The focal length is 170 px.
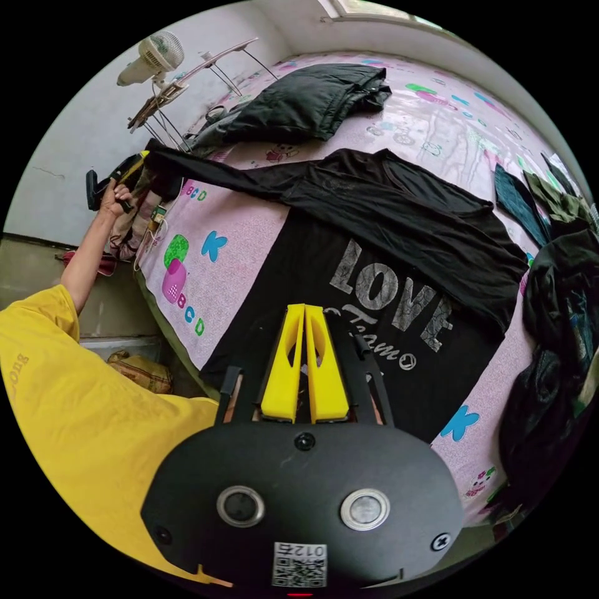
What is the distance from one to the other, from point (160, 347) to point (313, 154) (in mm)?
2510

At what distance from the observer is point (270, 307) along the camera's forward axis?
361 mm

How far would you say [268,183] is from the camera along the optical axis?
37.8 cm

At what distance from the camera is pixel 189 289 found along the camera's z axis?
461 millimetres

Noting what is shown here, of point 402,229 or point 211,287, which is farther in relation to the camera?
point 211,287

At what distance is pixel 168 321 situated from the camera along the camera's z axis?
1.594ft

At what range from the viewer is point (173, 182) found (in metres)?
0.554

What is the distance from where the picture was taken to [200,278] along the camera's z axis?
44.8cm

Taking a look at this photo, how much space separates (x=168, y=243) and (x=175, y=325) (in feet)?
1.073

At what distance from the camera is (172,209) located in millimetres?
560

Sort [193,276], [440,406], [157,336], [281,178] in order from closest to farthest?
[440,406]
[281,178]
[193,276]
[157,336]

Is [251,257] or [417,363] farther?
[251,257]

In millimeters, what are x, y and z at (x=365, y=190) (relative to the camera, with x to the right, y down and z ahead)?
(136, -241, 309)

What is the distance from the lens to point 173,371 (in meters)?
1.667

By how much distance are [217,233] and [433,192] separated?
55.4cm

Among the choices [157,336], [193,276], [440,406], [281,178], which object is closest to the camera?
[440,406]

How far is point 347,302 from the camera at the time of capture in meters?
0.314

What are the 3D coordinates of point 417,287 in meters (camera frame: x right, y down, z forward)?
(0.203, -0.031, 0.264)

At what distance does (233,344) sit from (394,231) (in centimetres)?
41.3

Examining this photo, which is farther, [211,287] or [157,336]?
[157,336]

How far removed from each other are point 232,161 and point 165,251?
41.5cm

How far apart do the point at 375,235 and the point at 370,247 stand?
0.025 metres

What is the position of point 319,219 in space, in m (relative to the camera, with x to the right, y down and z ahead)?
(0.038, -0.178, 0.338)
